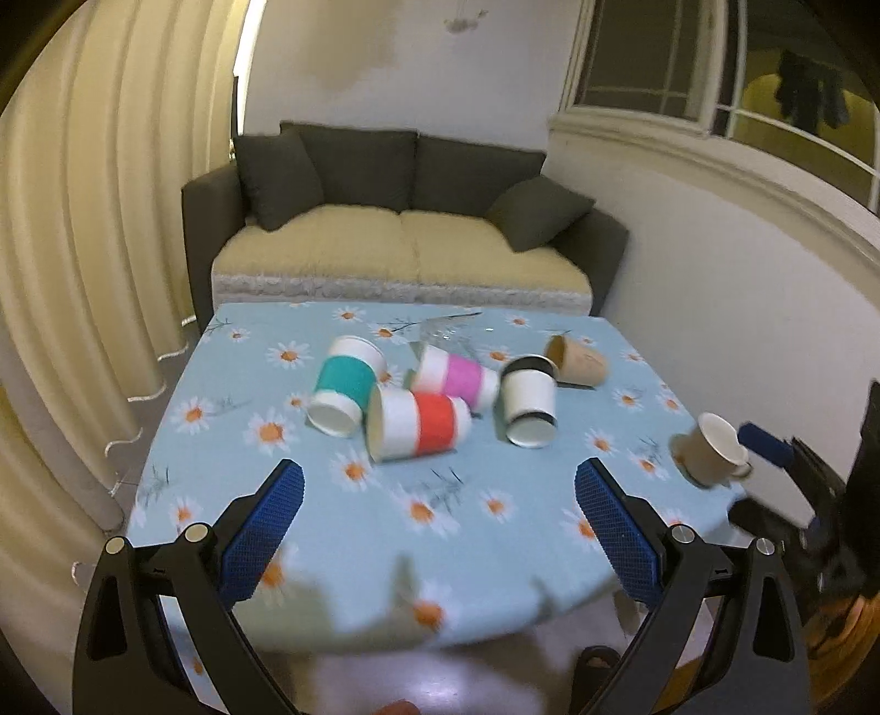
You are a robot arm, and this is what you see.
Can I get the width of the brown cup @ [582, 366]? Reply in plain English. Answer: A grasp on the brown cup @ [582, 366] requires a jaw opening of about 0.061 meters.
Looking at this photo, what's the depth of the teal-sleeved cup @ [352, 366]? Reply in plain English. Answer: The scene depth at the teal-sleeved cup @ [352, 366] is 0.343 meters.
